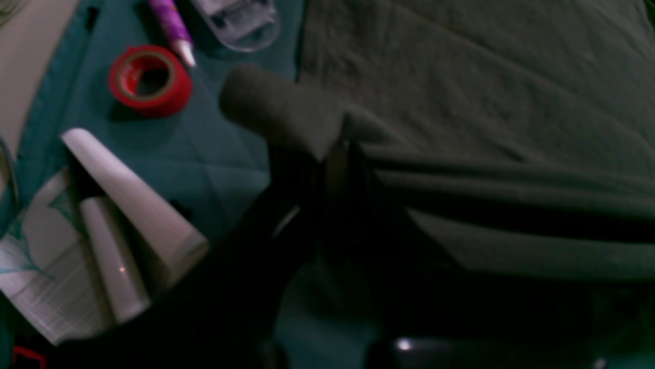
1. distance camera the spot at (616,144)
19.0 cm
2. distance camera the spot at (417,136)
18.7 cm
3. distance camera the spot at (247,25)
19.5 cm
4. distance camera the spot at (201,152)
18.5 cm
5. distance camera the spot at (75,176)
17.7 cm
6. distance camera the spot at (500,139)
18.9 cm
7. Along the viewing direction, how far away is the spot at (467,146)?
18.7 cm
